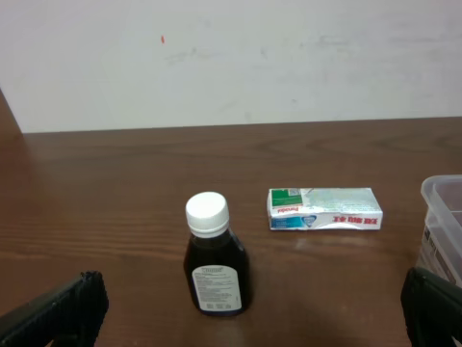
> Determine whether the box at pixel x=305, y=208 or the bottle is closer to the gripper's fingertip.
The bottle
